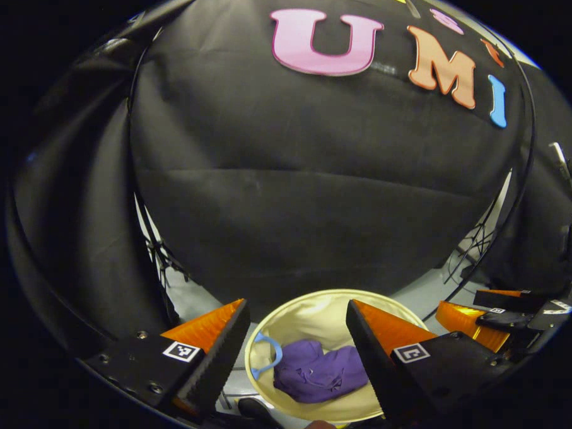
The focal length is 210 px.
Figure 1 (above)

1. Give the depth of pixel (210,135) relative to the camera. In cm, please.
~39.2 cm.
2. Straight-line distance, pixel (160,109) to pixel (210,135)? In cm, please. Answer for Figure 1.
~15.9 cm.
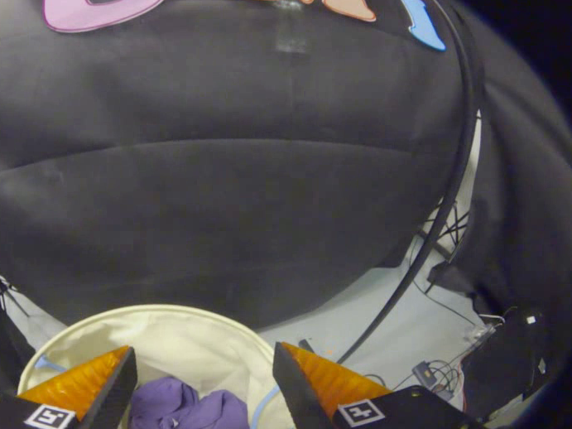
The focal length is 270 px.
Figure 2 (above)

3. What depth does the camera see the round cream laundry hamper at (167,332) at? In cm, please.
~32.9 cm.
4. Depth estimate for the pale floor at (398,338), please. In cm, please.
~85.2 cm.
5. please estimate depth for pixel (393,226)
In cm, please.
~75.8 cm.
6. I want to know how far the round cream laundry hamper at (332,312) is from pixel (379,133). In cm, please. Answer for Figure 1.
~50.1 cm.
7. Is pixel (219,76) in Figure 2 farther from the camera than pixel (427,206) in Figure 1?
No.
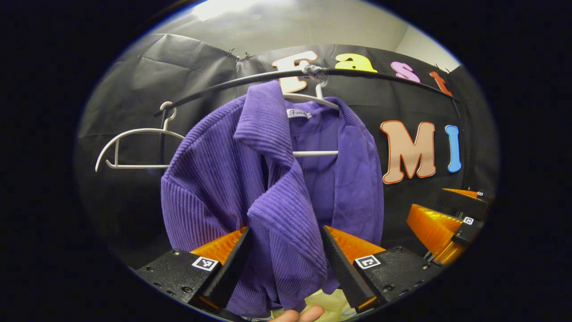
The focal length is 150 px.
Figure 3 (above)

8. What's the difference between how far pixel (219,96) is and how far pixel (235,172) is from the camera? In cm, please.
~45.1 cm.
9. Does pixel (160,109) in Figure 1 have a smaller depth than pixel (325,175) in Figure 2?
Yes.
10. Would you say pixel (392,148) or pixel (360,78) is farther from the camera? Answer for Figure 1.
Pixel (392,148).
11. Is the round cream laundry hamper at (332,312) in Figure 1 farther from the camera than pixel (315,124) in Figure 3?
Yes.
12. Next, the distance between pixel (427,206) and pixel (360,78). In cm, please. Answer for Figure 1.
~45.5 cm.
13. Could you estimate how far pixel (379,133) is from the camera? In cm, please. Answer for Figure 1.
~42.9 cm.
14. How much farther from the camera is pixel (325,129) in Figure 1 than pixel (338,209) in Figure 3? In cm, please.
21.6 cm.
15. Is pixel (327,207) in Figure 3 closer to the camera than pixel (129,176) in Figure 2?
Yes.
